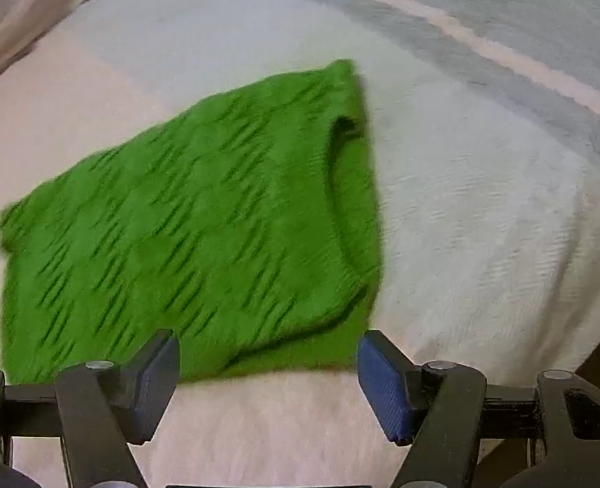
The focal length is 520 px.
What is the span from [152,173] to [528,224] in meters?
0.341

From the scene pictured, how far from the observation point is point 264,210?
1.452 feet

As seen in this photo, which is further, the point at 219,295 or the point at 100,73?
the point at 100,73

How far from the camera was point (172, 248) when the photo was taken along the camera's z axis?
0.453m

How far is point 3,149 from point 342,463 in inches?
24.32

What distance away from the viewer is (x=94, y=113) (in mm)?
633

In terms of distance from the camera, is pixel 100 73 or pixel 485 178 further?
pixel 100 73

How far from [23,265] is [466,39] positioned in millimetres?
520

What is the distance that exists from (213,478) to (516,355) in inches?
9.68

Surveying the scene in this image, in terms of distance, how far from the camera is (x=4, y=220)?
0.559m

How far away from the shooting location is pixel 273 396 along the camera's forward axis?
1.304 ft

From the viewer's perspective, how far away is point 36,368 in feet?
1.467

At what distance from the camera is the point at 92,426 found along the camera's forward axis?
0.243 feet

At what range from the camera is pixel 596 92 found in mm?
410

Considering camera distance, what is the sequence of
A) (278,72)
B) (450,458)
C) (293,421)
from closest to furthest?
(450,458) < (293,421) < (278,72)

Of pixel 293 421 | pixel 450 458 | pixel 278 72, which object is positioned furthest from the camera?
pixel 278 72

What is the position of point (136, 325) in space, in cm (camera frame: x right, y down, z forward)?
(-13.9, 7.0, 43.5)

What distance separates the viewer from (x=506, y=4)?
1.621ft

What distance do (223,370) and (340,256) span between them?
12.9 centimetres

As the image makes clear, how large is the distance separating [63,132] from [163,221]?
0.925 feet

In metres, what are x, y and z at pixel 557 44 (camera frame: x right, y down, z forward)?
(0.255, -0.188, 0.448)

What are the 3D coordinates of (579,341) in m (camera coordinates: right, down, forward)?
(0.231, 0.081, 0.389)

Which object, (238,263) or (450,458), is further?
(238,263)
